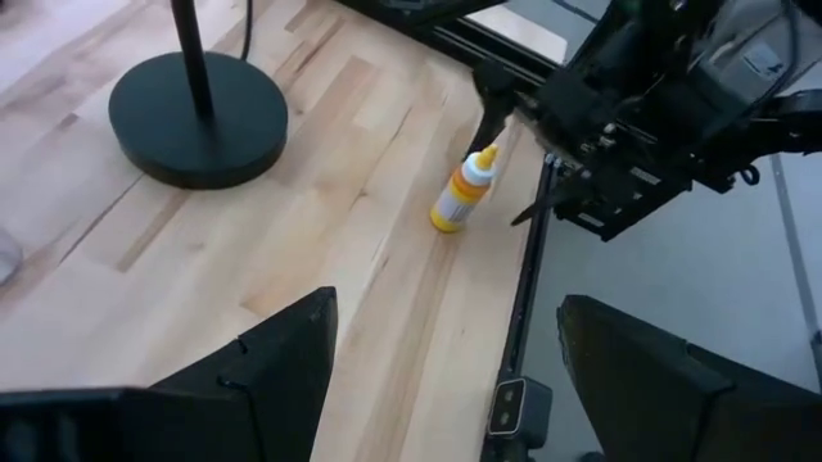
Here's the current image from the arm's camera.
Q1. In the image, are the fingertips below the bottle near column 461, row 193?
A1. Yes.

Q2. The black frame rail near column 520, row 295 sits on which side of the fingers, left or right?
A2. Right.

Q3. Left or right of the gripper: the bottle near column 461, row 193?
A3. Right.

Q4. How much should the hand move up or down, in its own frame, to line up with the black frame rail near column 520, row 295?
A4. 14.6 cm down.

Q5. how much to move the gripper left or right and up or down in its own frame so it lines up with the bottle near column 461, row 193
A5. 3.2 cm right and 3.8 cm down.

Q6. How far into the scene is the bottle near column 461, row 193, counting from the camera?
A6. 37.8 cm.

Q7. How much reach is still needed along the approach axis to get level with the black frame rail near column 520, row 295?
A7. 27.9 cm.

